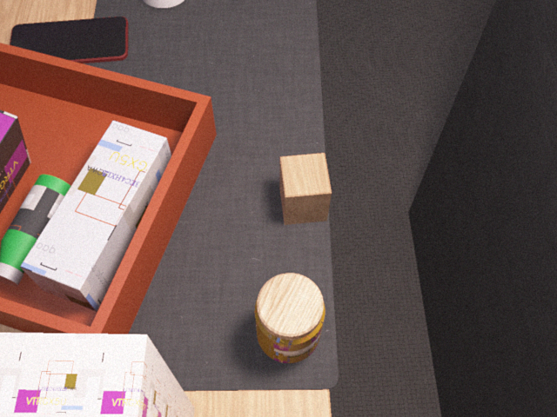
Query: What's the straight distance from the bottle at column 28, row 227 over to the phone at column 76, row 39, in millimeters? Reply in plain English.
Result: Around 308 millimetres, point to point.
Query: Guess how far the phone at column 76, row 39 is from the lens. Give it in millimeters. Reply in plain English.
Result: The depth is 826 millimetres.
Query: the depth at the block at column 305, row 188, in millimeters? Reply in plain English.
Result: Maybe 647 millimetres.
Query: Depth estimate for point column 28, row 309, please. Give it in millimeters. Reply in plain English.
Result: I'd estimate 576 millimetres.
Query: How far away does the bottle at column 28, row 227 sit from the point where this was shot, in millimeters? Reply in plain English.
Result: Looks like 647 millimetres.
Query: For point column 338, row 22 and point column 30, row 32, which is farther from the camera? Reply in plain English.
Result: That's point column 338, row 22.
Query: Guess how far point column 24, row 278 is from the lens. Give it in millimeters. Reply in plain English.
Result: Depth: 667 millimetres.
